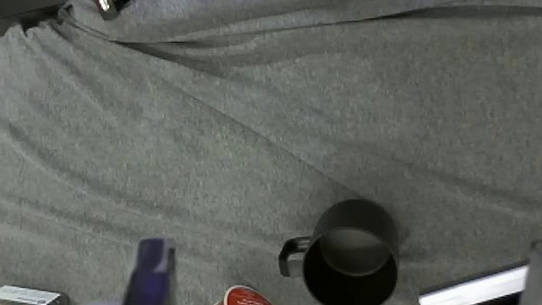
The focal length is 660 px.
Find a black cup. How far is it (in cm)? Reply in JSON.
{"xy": [345, 260], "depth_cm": 64.7}
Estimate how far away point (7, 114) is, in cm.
73.1
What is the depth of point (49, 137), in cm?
72.4
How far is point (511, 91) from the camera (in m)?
0.591
